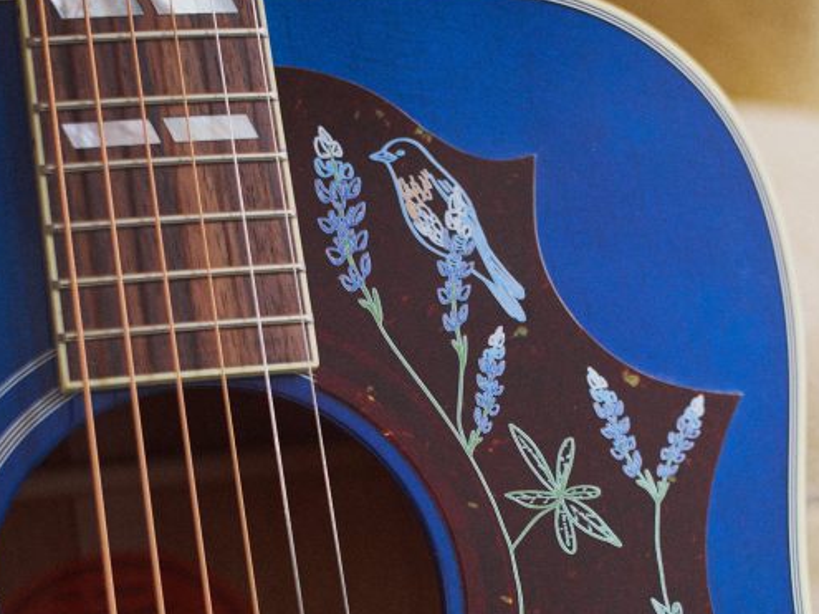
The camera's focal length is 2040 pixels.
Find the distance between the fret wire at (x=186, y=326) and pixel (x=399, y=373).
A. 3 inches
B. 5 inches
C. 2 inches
C. 2 inches
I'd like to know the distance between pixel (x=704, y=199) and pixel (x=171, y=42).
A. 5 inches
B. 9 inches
A. 5 inches
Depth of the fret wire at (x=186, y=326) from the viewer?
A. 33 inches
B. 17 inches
B. 17 inches
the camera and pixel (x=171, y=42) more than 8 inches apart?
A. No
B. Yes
B. Yes
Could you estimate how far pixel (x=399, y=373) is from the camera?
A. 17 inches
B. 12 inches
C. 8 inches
A. 17 inches
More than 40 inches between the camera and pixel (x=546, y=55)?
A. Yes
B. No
B. No
